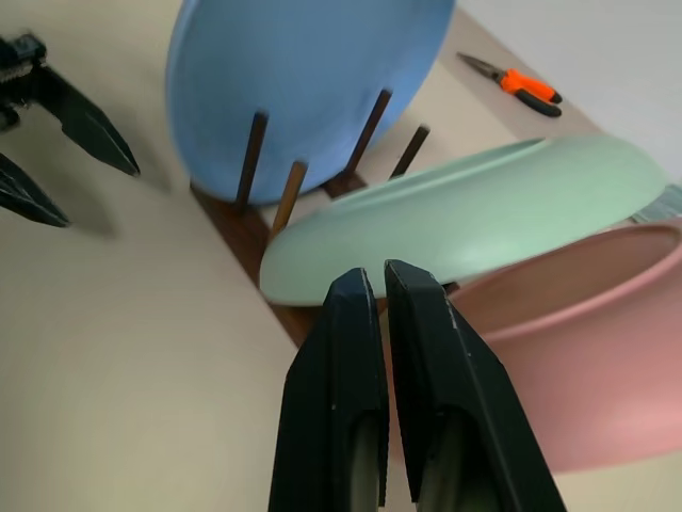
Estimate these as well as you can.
Q1. How far away does pixel <371, 382> sit from the point where this was shot?
A1. Around 62 millimeters

Q2. Estimate the camera's range to pixel <522, 91>.
A2. Around 540 millimeters

Q3. Pixel <333, 109> is how far from the camera?
A3. Around 292 millimeters

